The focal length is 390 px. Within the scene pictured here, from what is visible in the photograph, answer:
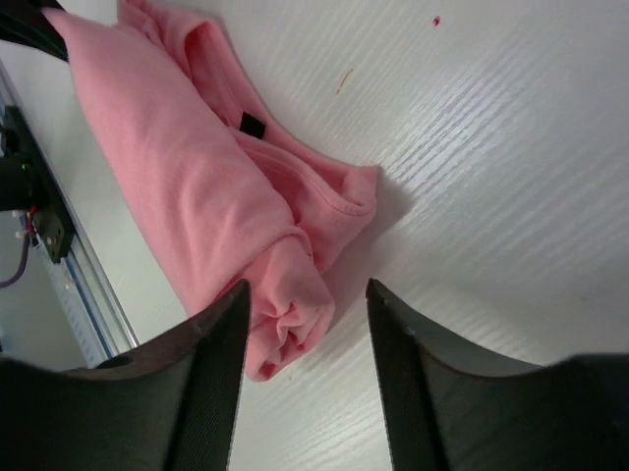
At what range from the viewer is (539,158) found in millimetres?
131

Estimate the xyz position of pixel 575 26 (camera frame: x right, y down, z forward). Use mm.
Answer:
(83, -66, 120)

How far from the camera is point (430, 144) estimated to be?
155 mm

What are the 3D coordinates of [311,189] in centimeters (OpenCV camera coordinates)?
(-0.1, -2.1, 17.5)

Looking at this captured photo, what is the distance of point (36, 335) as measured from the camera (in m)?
0.55

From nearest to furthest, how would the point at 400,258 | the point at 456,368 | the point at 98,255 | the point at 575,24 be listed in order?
the point at 456,368 < the point at 575,24 < the point at 400,258 < the point at 98,255

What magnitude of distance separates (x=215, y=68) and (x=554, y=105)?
0.18m

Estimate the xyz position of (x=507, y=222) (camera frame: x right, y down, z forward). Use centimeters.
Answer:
(7.2, -0.5, 14.1)

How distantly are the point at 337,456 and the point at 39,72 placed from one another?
0.47m

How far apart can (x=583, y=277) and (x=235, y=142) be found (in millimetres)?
154

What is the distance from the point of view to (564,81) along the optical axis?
124 millimetres

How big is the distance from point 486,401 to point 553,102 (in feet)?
0.36

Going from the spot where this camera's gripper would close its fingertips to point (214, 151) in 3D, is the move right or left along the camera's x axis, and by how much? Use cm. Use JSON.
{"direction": "left", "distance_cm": 4.2}

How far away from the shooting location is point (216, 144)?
0.18 m

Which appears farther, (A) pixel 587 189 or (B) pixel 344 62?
(B) pixel 344 62

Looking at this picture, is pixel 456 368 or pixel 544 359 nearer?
pixel 456 368

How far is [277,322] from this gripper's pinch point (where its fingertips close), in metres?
0.02

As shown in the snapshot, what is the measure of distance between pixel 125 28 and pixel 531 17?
213mm

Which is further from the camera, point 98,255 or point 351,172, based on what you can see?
point 98,255

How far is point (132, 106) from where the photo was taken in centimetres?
18.5

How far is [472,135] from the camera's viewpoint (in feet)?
0.47

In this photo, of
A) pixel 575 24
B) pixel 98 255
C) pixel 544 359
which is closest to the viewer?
pixel 575 24

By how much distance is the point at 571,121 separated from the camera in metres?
0.12

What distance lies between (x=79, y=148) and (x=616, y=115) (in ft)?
1.36

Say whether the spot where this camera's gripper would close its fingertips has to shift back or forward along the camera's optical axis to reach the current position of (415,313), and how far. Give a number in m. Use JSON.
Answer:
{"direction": "back", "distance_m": 0.041}

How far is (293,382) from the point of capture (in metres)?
0.23

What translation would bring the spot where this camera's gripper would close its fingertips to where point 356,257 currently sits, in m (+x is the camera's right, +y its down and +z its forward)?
(0.023, -0.011, 0.037)
